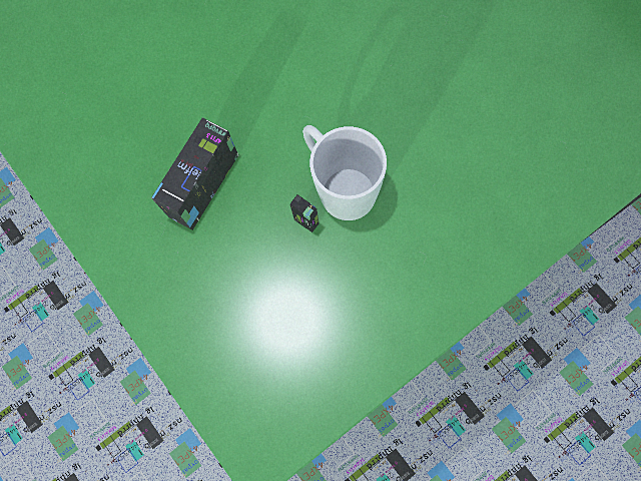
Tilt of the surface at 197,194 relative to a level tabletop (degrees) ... 90°
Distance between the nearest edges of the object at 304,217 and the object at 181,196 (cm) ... 10 centimetres
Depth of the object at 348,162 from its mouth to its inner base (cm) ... 11 centimetres
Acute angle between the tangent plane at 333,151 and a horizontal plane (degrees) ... 86°
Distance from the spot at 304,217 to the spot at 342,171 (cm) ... 10 centimetres
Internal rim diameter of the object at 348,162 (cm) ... 8 centimetres
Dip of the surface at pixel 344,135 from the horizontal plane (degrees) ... 88°
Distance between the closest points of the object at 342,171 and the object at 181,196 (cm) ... 9 centimetres
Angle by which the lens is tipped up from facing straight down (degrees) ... 14°
